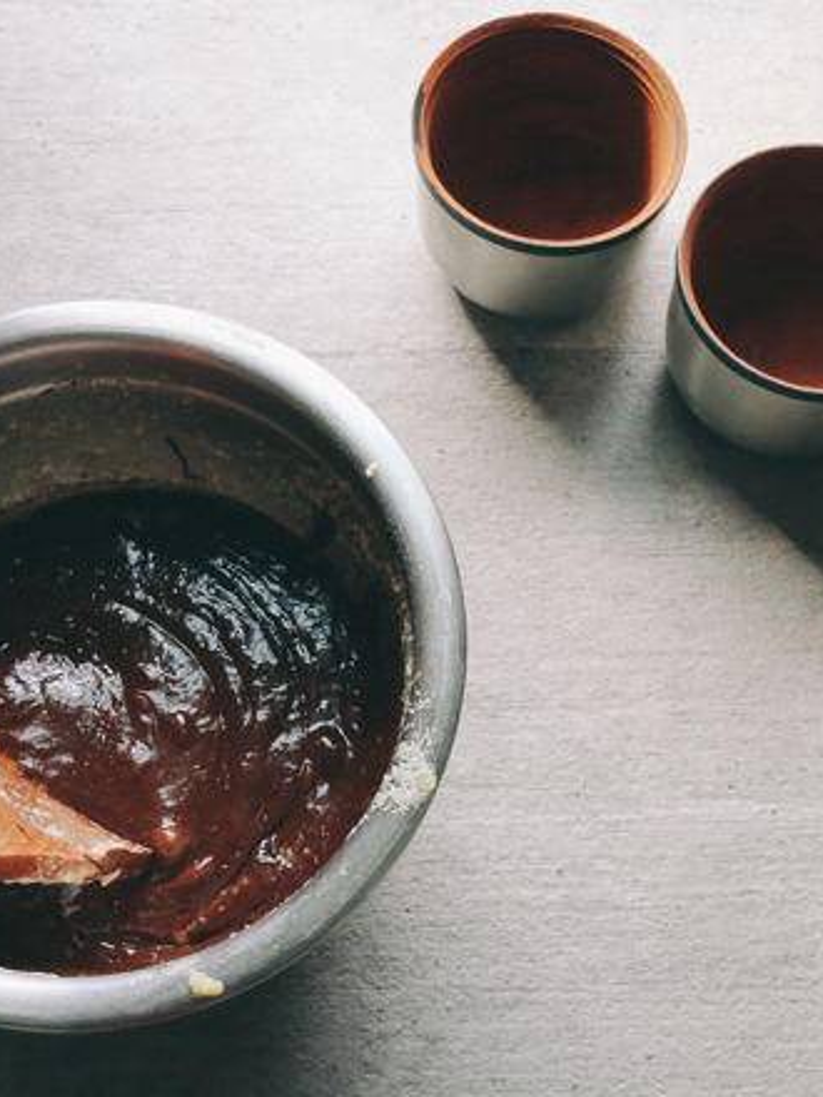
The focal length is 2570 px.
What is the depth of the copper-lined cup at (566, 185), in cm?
76.1
